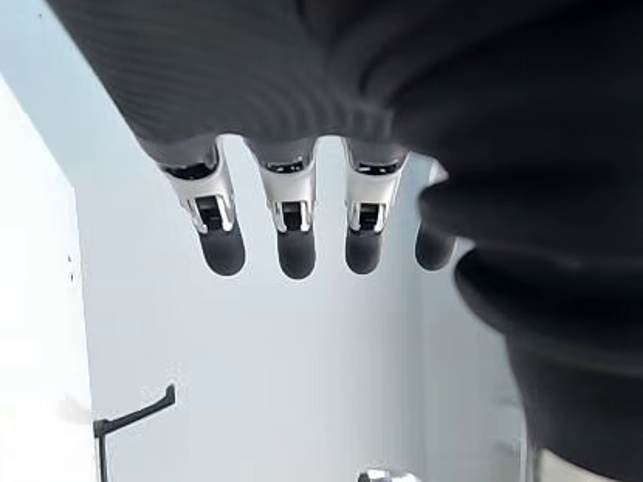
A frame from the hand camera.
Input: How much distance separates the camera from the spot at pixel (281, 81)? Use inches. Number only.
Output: 3.3
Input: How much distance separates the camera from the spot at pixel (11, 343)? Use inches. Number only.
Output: 22.2
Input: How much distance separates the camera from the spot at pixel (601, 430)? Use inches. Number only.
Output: 2.2
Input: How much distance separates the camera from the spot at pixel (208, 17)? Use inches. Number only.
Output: 2.9
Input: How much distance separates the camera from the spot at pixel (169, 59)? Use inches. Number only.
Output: 3.2
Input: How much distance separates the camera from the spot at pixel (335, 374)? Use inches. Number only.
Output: 69.8
